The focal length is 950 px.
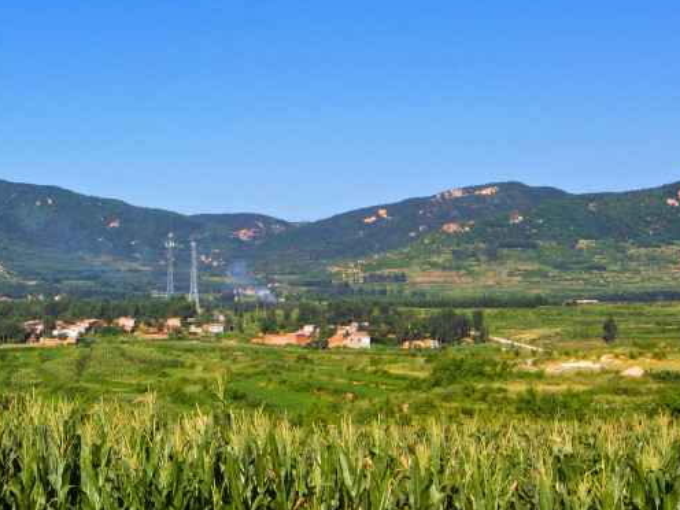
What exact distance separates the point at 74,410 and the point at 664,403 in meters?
21.2

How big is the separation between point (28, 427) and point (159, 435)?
1.20 metres

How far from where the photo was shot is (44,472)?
26.0 feet

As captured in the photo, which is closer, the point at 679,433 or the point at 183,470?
the point at 183,470

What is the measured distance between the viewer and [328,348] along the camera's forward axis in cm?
5815

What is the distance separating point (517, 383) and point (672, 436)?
25413 millimetres

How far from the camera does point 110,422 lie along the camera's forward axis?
9373 millimetres

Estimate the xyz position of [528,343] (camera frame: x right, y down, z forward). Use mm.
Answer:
(10526, 5307, 62109)

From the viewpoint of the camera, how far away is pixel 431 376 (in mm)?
40096

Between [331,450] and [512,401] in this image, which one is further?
[512,401]

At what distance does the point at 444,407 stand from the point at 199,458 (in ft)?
70.8

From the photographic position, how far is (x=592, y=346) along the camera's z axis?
5847cm

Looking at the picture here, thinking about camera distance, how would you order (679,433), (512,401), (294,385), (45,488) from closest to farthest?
1. (45,488)
2. (679,433)
3. (512,401)
4. (294,385)

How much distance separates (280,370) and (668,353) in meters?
15.7

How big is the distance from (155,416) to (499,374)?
1155 inches

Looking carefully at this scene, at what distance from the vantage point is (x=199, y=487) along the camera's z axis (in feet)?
26.3

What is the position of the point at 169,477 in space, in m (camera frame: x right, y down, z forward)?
(-1.43, 1.85, 7.84)

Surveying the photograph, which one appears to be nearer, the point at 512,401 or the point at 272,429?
the point at 272,429

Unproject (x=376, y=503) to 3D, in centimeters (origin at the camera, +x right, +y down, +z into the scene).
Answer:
(23, 207, 832)

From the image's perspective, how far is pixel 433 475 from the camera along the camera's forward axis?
8482 millimetres

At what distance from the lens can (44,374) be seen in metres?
39.6

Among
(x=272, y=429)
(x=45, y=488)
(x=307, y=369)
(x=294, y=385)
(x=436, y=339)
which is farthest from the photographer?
(x=436, y=339)

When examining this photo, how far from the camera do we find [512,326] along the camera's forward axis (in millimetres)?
75549
